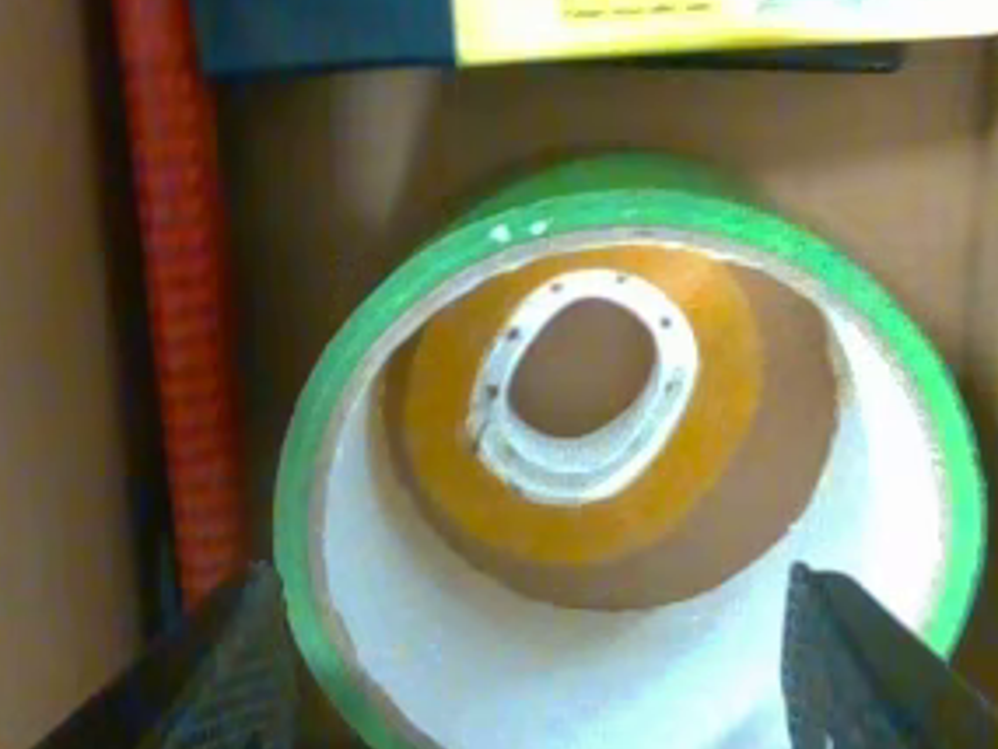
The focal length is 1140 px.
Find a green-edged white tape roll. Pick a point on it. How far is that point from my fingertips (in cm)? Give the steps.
Where the fingertips would meet: at (541, 623), depth ≈ 9.5 cm
Green-edged white tape roll: at (590, 719), depth ≈ 17.1 cm
Ahead = object depth - fingertip depth = 17.1 - 9.5 = 7.6 cm
Right of the fingertips ≈ 0.7 cm
Down from the fingertips ≈ 4.3 cm
Straight-line distance = sqrt(ahead^2 + right^2 + down^2) = sqrt(7.6^2 + 0.7^2 + 4.3^2) = 8.8 cm
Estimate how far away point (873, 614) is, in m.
0.082
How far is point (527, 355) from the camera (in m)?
0.183
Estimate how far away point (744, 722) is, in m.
0.167
